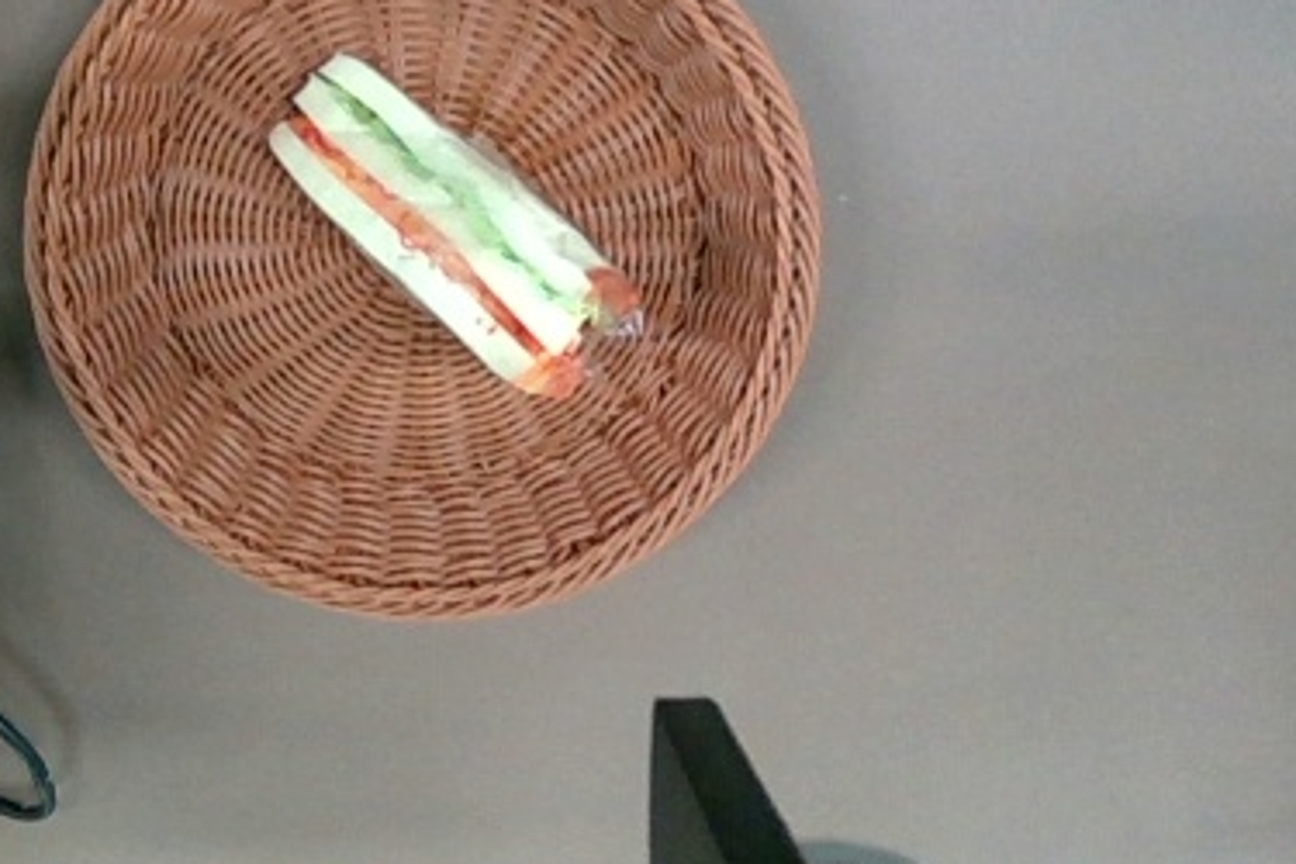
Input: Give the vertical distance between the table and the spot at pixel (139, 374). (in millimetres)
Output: 35 mm
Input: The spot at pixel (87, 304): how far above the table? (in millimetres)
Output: 45 mm
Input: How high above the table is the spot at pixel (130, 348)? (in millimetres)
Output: 34 mm
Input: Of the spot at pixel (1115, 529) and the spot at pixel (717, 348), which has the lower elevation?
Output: the spot at pixel (1115, 529)
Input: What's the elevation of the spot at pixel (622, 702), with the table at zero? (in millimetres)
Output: 0 mm
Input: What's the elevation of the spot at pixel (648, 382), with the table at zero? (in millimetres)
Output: 17 mm
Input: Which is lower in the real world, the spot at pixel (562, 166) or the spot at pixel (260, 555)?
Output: the spot at pixel (562, 166)
